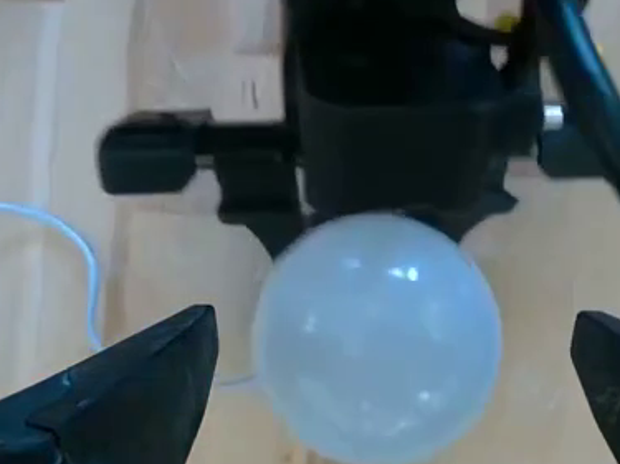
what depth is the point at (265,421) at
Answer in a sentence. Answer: It's 26.2 cm away.
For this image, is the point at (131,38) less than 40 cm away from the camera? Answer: yes
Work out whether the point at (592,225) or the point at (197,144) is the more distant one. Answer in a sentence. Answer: The farther one is the point at (592,225).
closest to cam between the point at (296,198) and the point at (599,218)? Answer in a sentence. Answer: The point at (296,198) is closest.
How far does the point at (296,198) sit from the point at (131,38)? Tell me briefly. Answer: Close to 15.3 cm.
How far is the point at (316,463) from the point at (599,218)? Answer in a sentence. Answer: The distance is about 18.4 cm.
